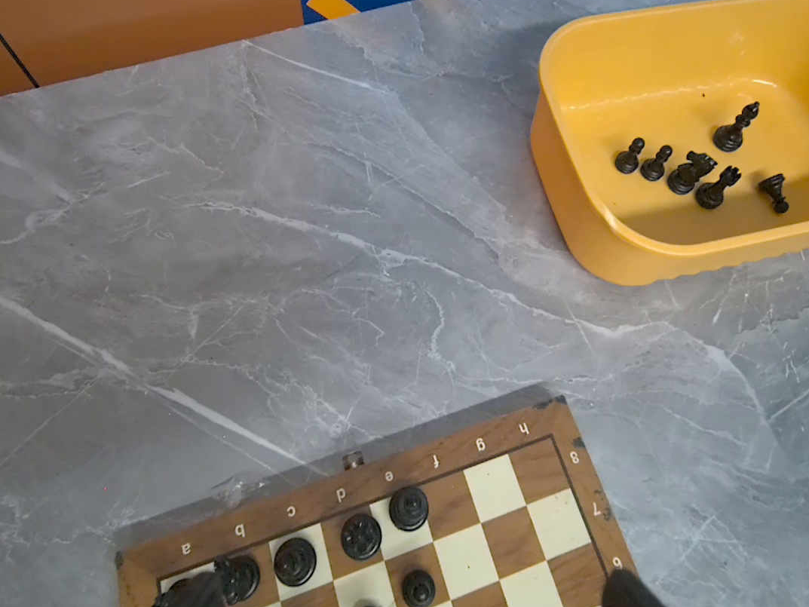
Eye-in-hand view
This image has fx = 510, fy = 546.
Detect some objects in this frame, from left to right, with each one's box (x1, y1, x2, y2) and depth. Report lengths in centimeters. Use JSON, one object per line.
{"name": "black chess piece", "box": [274, 537, 317, 587], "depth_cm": 23.7}
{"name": "black chess piece", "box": [341, 513, 382, 561], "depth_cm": 24.7}
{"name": "black chess piece", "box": [389, 486, 429, 532], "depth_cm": 25.2}
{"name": "black chess piece", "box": [668, 151, 717, 195], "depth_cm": 34.5}
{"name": "black chess piece", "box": [712, 102, 759, 152], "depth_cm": 36.5}

